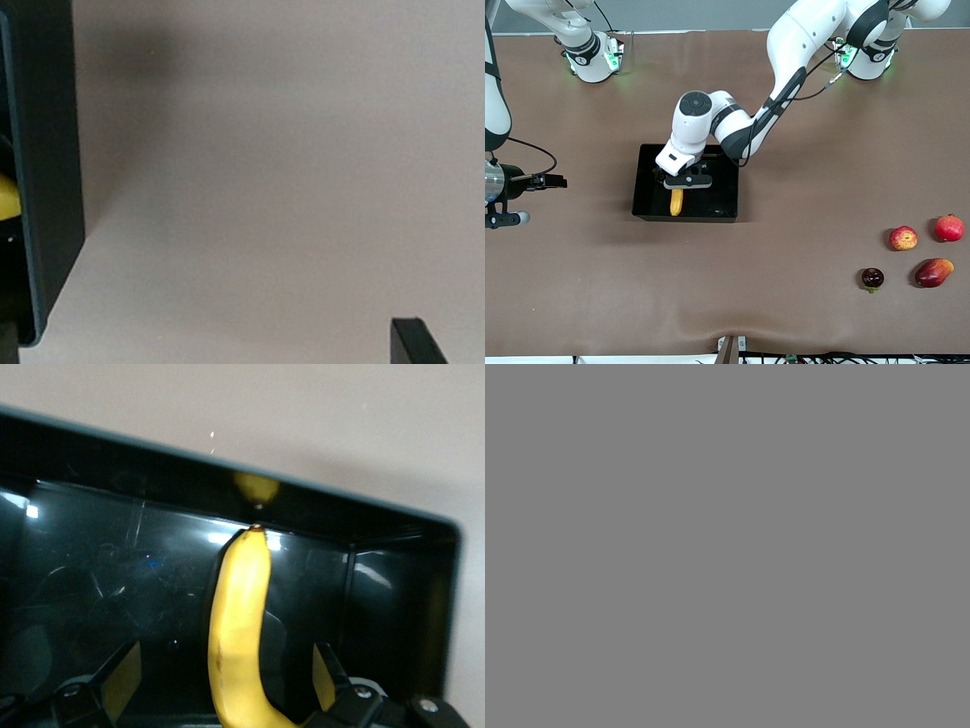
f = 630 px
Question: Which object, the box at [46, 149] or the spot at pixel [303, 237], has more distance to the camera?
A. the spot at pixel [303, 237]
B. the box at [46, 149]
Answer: A

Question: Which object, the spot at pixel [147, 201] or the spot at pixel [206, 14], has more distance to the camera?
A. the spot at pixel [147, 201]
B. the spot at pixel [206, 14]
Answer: A

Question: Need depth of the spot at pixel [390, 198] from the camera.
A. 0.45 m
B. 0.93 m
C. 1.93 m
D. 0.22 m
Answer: A

